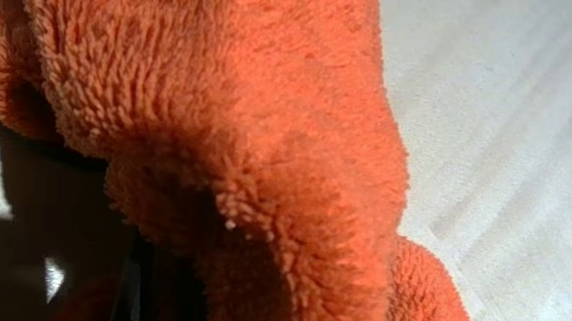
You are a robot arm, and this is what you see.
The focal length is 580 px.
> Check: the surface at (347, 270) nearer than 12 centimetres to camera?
Yes.
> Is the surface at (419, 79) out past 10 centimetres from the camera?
Yes.
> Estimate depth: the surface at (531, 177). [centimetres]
18.8 centimetres.
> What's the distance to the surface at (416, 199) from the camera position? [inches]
6.6 inches.
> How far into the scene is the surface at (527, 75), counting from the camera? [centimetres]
20.1 centimetres.
